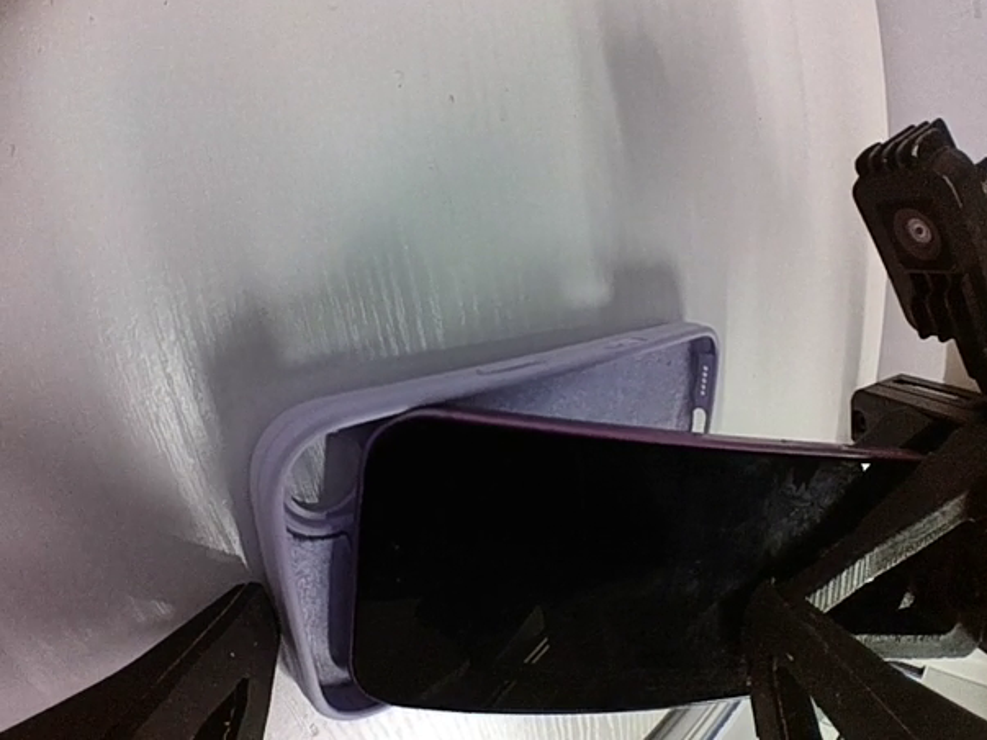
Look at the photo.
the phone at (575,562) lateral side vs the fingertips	Right.
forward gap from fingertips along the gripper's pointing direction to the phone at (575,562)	11 mm.
